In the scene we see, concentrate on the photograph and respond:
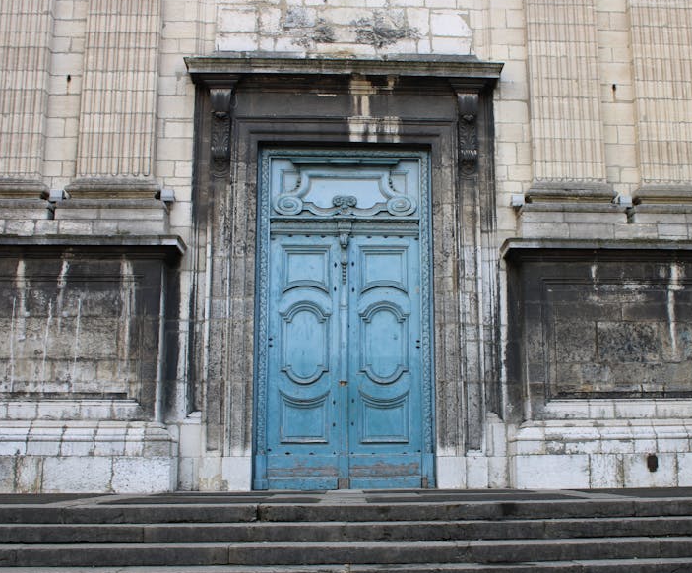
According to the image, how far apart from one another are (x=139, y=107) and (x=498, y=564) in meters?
6.66

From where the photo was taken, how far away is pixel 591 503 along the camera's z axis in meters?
6.63

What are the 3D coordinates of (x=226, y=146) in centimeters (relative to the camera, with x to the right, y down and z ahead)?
(-137, -162, 1009)

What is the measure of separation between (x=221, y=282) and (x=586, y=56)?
5055 mm

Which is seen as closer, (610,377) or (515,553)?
(515,553)

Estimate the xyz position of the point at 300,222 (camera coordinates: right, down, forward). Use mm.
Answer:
(-531, -744, 10247)

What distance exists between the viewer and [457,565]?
5.79m

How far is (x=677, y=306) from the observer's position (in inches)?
381

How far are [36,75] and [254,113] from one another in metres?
2.54

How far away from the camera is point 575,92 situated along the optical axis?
10.3 metres

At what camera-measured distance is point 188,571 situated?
565 centimetres

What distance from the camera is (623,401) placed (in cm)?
946

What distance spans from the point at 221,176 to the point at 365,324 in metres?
2.38

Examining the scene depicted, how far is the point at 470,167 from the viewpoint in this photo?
10200 mm

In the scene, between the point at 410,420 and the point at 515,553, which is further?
the point at 410,420

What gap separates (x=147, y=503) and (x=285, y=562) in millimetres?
1558

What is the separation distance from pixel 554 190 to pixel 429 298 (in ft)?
6.17

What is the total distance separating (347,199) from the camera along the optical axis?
10.3m

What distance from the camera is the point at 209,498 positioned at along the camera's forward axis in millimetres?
7586

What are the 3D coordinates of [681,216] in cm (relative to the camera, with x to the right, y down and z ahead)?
(385, -81, 1001)

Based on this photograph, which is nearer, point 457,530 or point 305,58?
point 457,530
